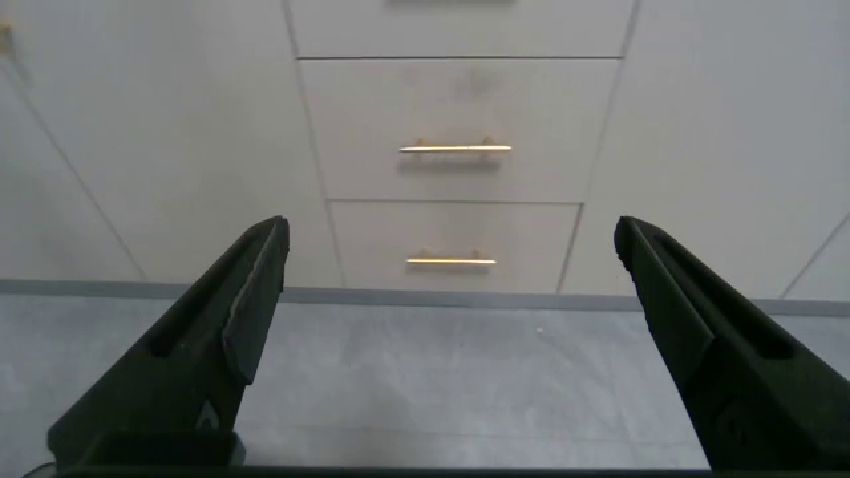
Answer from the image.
I'm curious how long the drawer near (x=529, y=104) is. Use cm. Answer in JSON.
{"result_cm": 37.9}
Could you estimate how far the drawer near (x=529, y=104) is from the camera in cm? Answer in JSON.
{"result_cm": 54.4}
